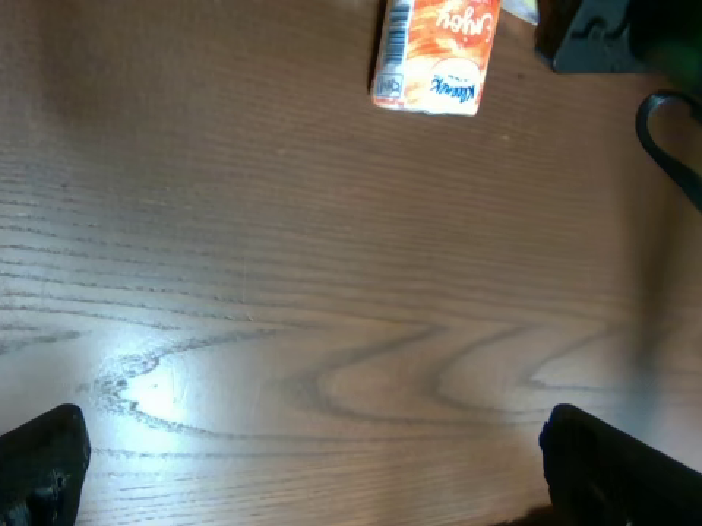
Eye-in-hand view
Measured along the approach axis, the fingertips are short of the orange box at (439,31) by 17.5cm.
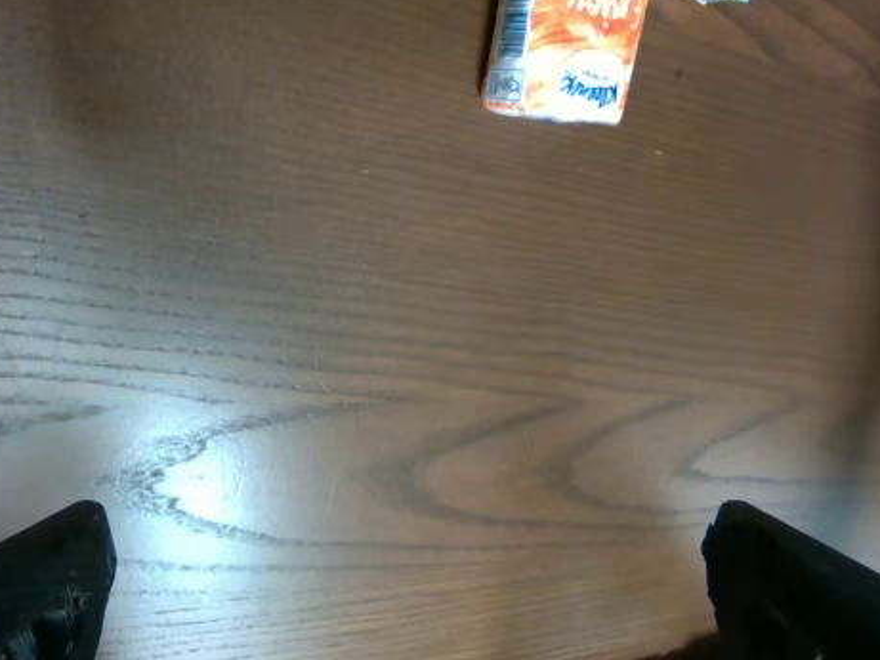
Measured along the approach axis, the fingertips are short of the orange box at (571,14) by 17.5cm.
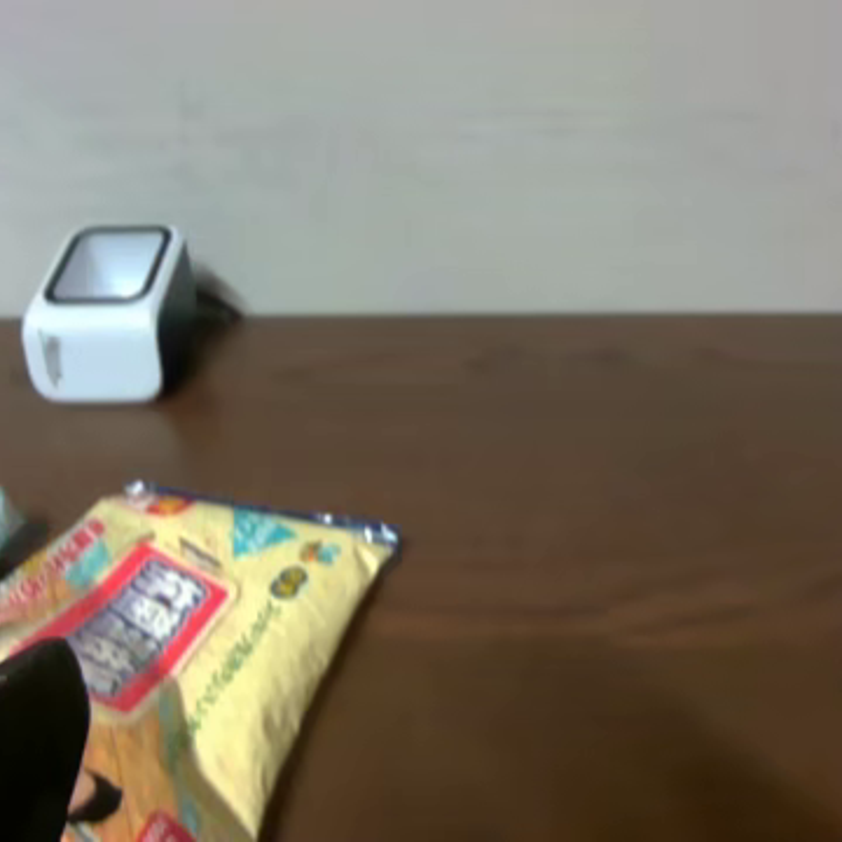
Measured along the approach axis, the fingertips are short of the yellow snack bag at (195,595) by 16.4cm.
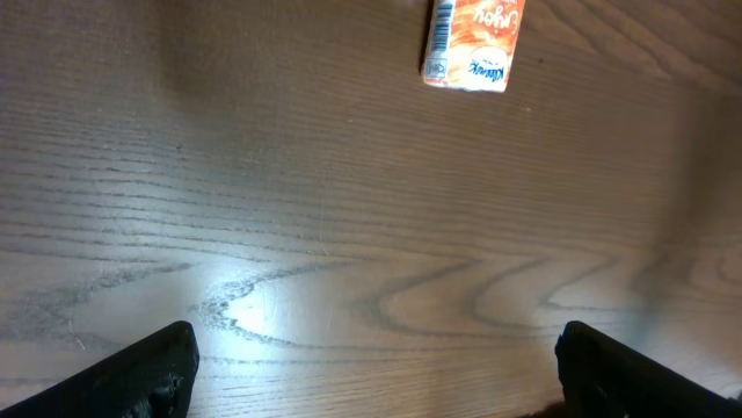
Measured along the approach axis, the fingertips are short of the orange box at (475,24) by 17.5cm.
